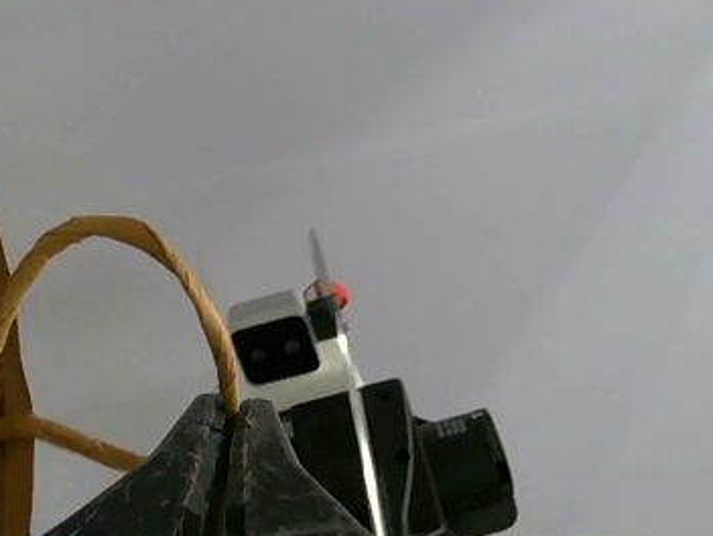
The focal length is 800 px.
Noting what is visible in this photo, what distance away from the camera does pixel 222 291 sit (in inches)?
29.57

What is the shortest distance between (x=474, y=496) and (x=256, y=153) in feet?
1.294

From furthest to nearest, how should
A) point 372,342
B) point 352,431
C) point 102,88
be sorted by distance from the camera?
1. point 372,342
2. point 102,88
3. point 352,431

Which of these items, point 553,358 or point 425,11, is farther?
point 553,358

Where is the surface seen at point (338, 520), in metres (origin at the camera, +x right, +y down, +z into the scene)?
(-0.002, 0.028, 0.086)

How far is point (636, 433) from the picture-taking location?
81.3 centimetres

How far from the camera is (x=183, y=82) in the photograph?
0.722m

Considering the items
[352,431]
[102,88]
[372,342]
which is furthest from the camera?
[372,342]

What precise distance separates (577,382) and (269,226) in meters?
0.336

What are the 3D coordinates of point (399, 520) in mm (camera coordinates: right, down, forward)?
(19, 115, 360)

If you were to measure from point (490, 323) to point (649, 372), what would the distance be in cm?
16.4

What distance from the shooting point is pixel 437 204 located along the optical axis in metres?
0.760

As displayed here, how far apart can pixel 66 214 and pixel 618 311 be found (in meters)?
0.532

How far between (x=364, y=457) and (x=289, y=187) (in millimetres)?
407

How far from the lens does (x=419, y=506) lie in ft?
1.301

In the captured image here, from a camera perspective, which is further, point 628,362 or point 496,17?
point 628,362

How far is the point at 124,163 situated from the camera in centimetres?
72.7

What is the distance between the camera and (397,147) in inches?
29.50

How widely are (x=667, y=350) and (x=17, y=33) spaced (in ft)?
2.221

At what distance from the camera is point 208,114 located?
0.728 meters

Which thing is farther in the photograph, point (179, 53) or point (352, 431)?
point (179, 53)

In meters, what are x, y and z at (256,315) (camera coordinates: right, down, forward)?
(-0.052, 0.025, 0.413)

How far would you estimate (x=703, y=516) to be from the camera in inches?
32.80
